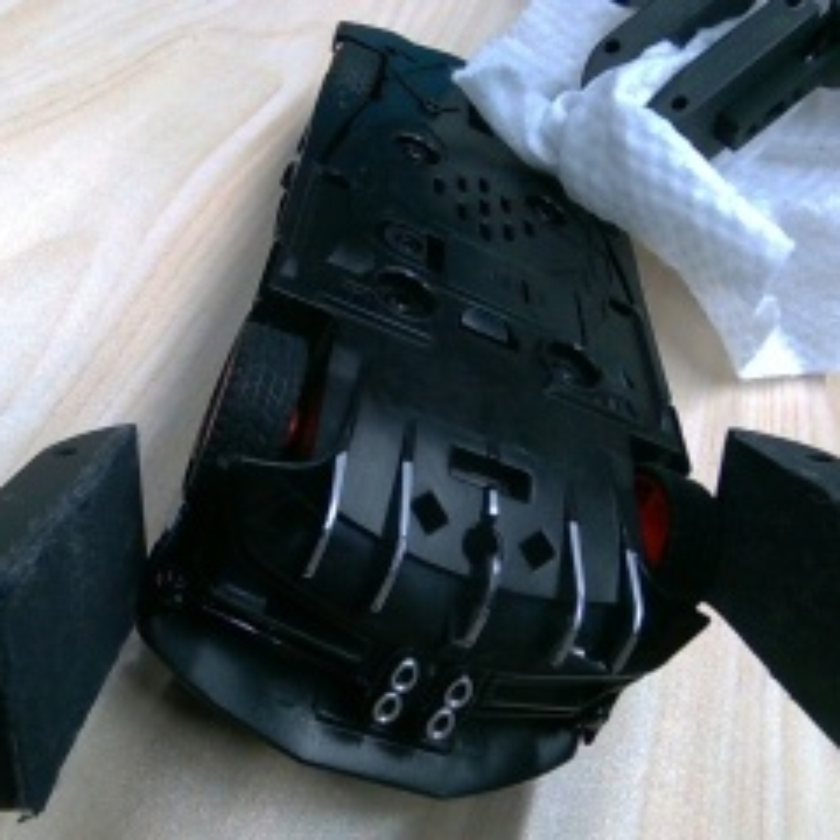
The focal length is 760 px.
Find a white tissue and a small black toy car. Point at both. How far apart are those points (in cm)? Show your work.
White tissue: pixel (820, 183), depth ≈ 16.2 cm
Small black toy car: pixel (414, 600), depth ≈ 7.6 cm
Gap across the image ≈ 11.6 cm
Depth gap = 16.2 - 7.6 = 8.6 cm
Distance = √(gap across the image² + depth gap²) = √(11.6² + 8.6²) = 14.4 cm
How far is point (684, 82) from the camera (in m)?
0.137
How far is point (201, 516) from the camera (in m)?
0.083
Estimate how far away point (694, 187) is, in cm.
12.9
